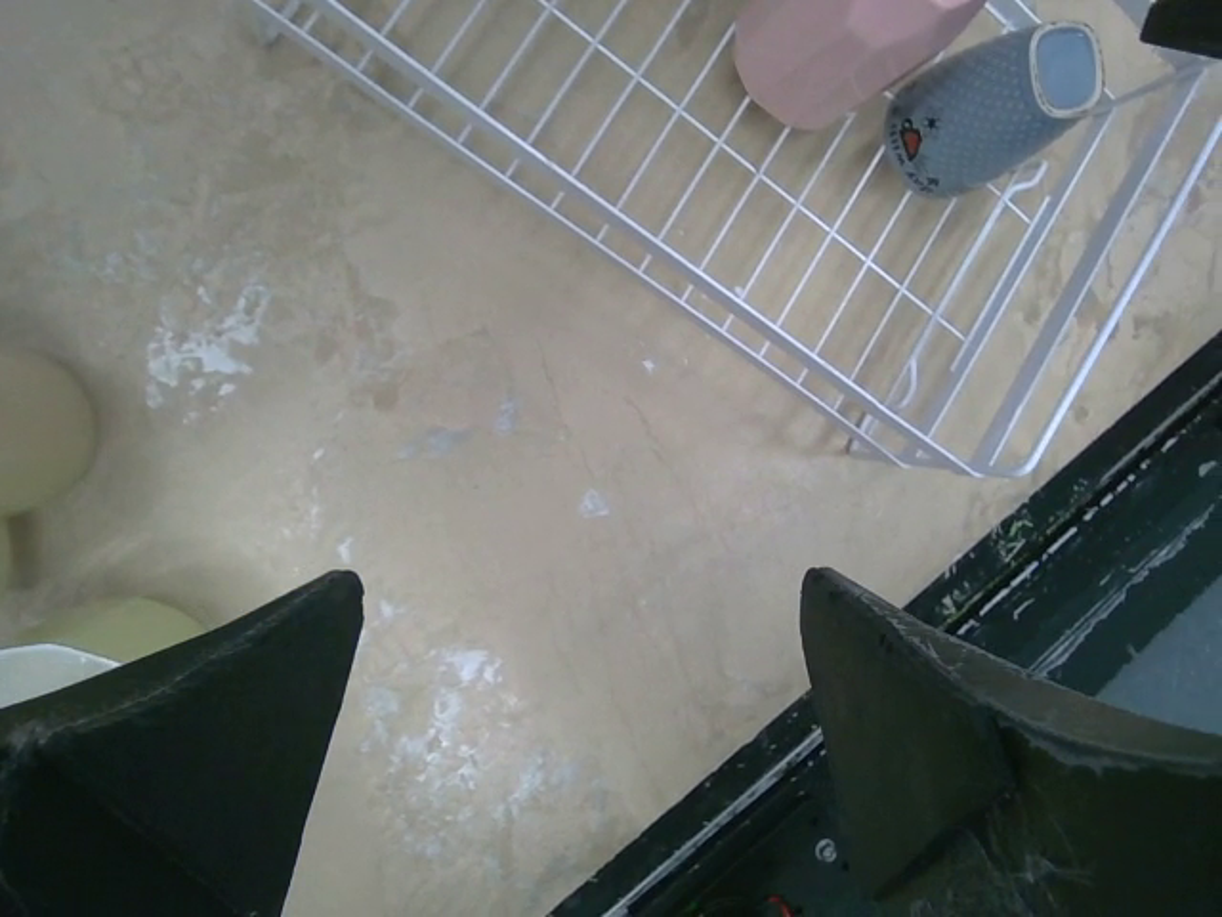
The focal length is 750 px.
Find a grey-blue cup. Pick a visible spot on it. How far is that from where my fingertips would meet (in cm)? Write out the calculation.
Where the fingertips would meet: at (579, 590), depth ≈ 14.8 cm
Grey-blue cup: at (1003, 96), depth ≈ 33.9 cm
Forward = object depth − fingertip depth = 33.9 − 14.8 = 19.1 cm
Right of the fingertips ≈ 18.5 cm
Down from the fingertips ≈ -19.5 cm
Total distance = √(forward² + right² + down²) = √(19.1² + 18.5² + (-19.5)²) = 33.0 cm
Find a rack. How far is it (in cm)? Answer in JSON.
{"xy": [902, 310], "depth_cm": 46.8}
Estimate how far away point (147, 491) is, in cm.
35.7
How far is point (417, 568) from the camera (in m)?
0.40
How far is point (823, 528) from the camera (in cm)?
46.3
